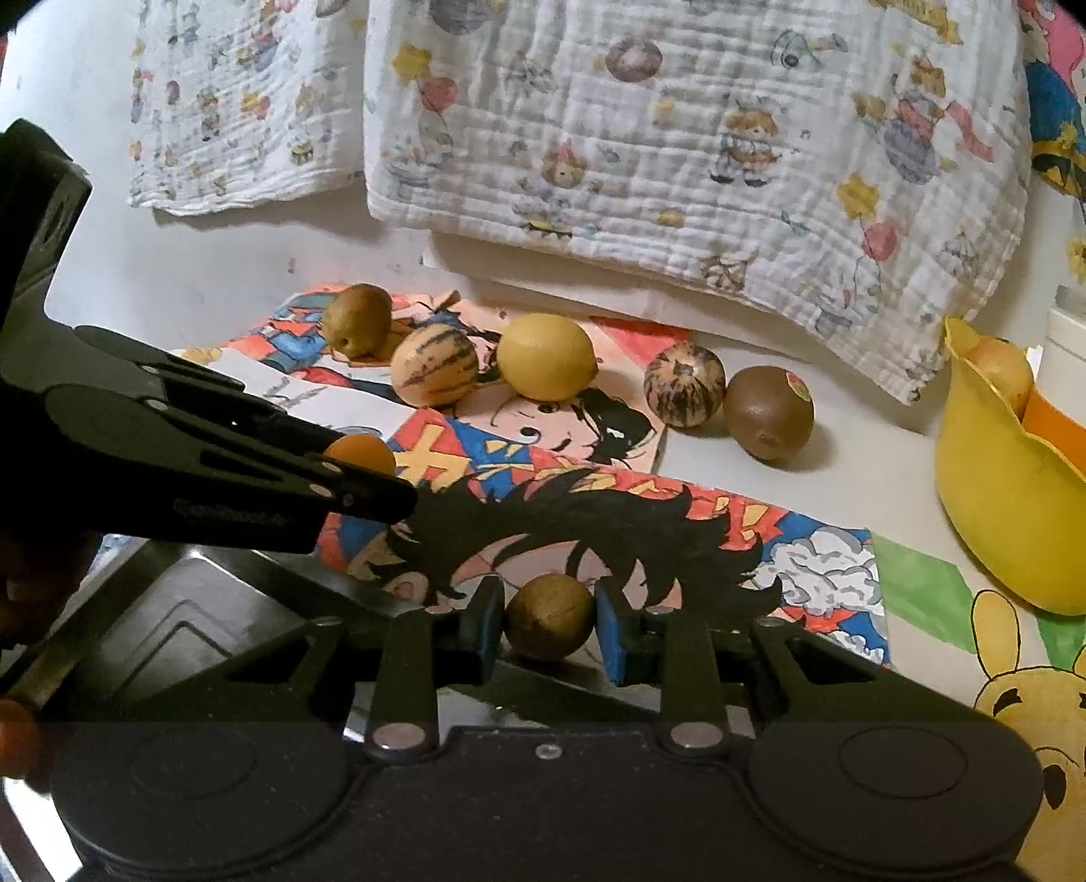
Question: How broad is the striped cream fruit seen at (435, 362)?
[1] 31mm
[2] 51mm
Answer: 2

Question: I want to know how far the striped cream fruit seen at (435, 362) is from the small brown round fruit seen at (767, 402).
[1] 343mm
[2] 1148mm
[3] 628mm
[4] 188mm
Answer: 4

